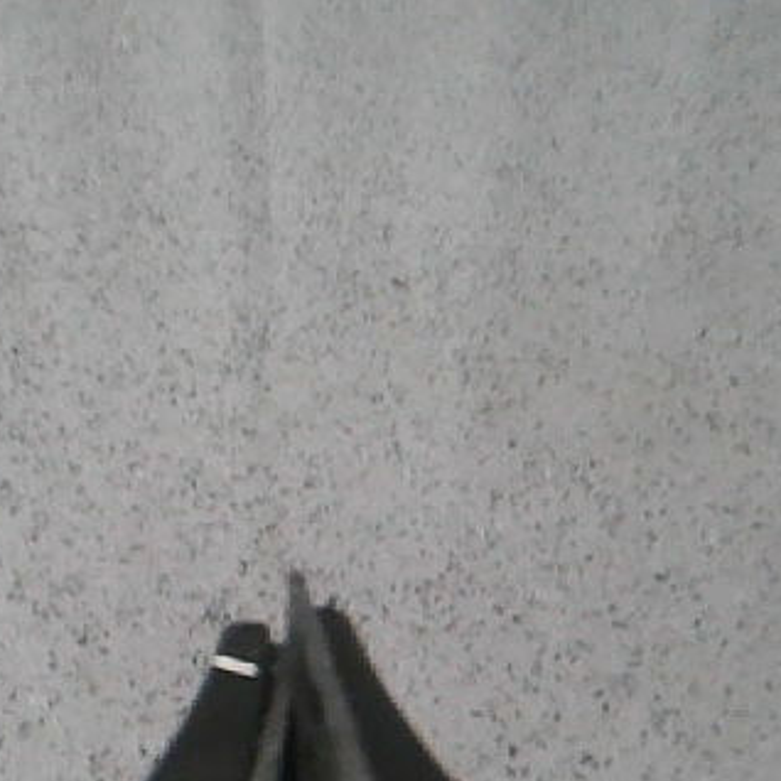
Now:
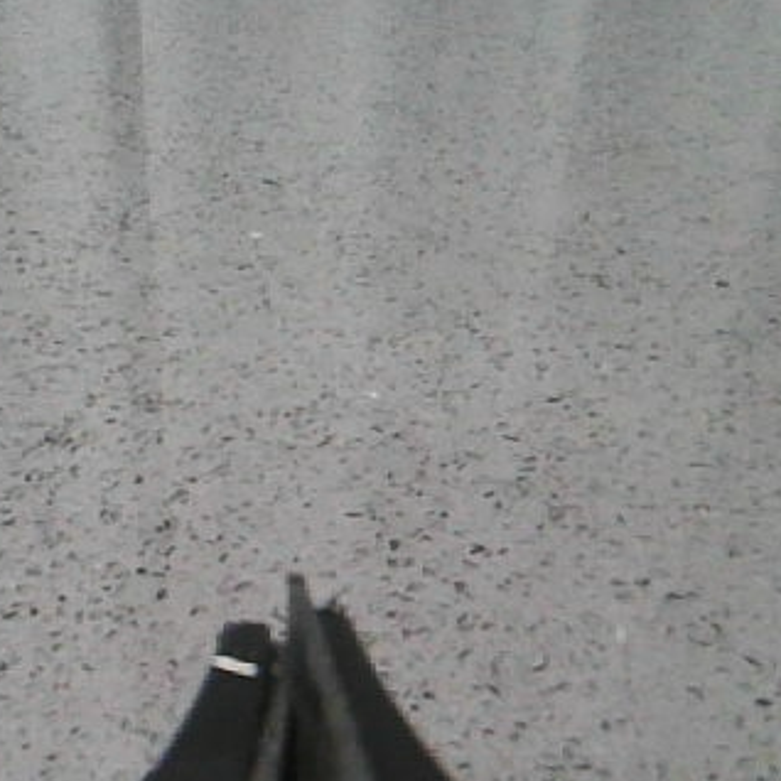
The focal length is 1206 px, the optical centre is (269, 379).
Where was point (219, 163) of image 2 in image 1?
[350, 255]
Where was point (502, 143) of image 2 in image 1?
[624, 228]
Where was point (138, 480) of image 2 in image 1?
hidden
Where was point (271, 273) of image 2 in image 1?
[400, 407]
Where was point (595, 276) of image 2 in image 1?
[707, 415]
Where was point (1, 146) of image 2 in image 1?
[146, 233]
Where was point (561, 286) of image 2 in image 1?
[674, 428]
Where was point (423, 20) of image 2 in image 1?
[550, 42]
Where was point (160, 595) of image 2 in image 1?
out of view
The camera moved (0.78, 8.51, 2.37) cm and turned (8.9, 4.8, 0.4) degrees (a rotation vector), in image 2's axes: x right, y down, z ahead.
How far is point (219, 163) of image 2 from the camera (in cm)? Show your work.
Match in image 1: (350, 255)
Lens distortion: small
With the camera's turn undone = (350, 255) rotated by (-8.9, -4.8, -0.4) degrees = (248, 443)
Disparity in y = 443 - 163 = 280 px
Pixels from centre = 443 - 379 = 64 px
Depth = (focal length * move down - pixels from centre * move ahead) / disparity = (1206 * 8.51 - 64 * 2.37) / 280 = (10263.06 - 151.68) / 280 = 10111.38 / 280 = 36.1 cm
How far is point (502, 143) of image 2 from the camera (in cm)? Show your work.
Match in image 1: (624, 228)
Lens distortion: small
With the camera's turn undone = (624, 228) rotated by (-8.9, -4.8, -0.4) degrees = (514, 415)
Disparity in y = 415 - 143 = 272 px
Pixels from centre = 415 - 379 = 36 px
Depth = (focal length * move down - pixels from centre * move ahead) / disparity = (1206 * 8.51 - 36 * 2.37) / 272 = (10263.06 - 85.32) / 272 = 10177.74 / 272 = 37.4 cm
